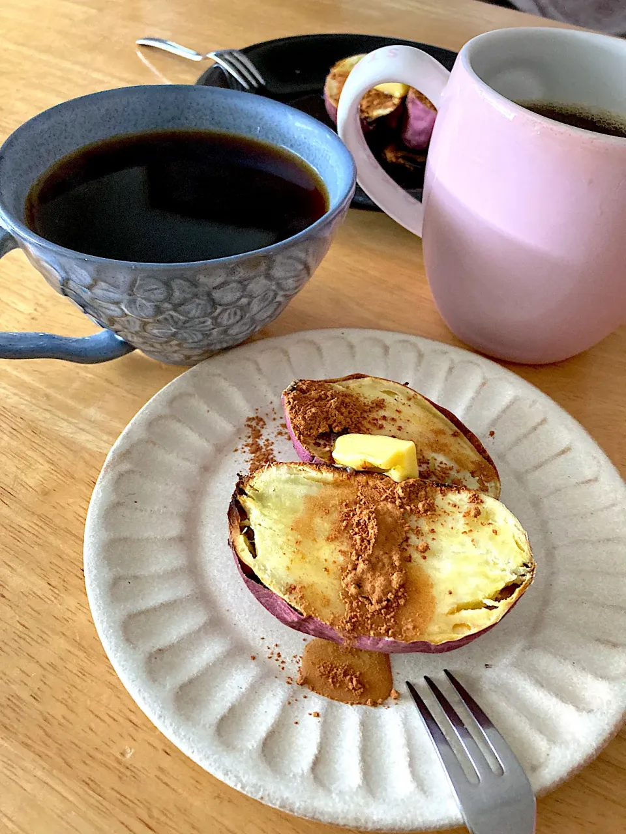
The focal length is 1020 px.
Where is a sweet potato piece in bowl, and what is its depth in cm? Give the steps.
Position in the image: (376, 556)
Opposite edges: (229, 526), (529, 583)
Size in pixels = sqrt((529 - 229)^2 + (583 - 526)^2) = 305 px
Actual size: about 10.0 cm
Distance = focal length * actual size / size in pixels = 1020 * 10.0 / 305 = 33.4 cm
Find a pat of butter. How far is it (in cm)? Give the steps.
Position in the image: (377, 455)
Opposite edges: (334, 446), (417, 463)
Size in pixels = sqrt((417 - 334)^2 + (463 - 446)^2) = 85 px
Actual size: about 2.8 cm
Distance = focal length * actual size / size in pixels = 1020 * 2.8 / 85 = 33.6 cm
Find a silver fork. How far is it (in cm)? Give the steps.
Position in the image: (219, 56)
Opposite edges: (140, 38), (264, 79)
Size in pixels = sqrt((264 - 140)^2 + (79 - 38)^2) = 131 px
Actual size: about 6.8 cm
Distance = focal length * actual size / size in pixels = 1020 * 6.8 / 131 = 52.9 cm
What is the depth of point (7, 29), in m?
0.614
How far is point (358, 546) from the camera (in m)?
0.332
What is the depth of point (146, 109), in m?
0.417
